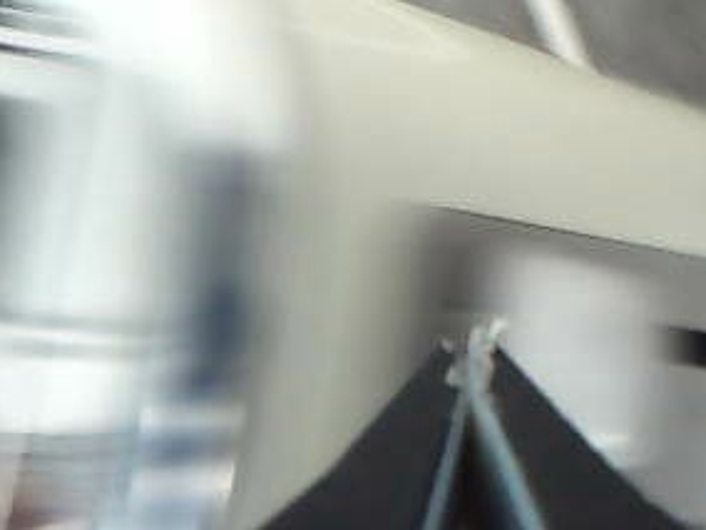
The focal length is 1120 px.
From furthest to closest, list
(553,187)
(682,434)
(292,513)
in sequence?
1. (682,434)
2. (553,187)
3. (292,513)

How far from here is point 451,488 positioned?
104 mm

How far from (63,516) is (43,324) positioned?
0.028 metres

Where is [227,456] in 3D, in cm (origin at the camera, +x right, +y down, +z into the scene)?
(-1.6, 2.4, 15.1)

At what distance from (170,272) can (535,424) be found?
6.6 centimetres

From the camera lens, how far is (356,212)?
0.497ft

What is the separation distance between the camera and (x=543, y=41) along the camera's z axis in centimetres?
34.8

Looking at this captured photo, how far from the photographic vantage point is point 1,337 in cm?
18.9

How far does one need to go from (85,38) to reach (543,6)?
0.684 feet

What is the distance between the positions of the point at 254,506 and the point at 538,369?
1.95 inches

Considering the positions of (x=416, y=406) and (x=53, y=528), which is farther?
(x=53, y=528)

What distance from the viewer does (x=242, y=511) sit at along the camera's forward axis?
15.1 centimetres

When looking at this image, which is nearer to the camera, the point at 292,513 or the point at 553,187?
the point at 292,513

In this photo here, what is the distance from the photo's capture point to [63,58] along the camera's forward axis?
0.176 meters

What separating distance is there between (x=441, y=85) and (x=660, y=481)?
89 mm

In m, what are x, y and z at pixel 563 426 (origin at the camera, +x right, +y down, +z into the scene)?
(0.020, 0.016, 0.108)

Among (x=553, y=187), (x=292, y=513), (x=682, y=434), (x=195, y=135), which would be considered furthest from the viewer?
(x=682, y=434)

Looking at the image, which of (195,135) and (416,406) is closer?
(416,406)

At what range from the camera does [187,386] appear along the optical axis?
15.5 centimetres

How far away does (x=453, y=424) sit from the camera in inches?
4.32

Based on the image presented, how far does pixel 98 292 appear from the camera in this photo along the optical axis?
0.553ft

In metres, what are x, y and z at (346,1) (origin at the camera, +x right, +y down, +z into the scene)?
(-0.001, -0.039, 0.165)

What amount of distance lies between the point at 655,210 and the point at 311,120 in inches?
2.97
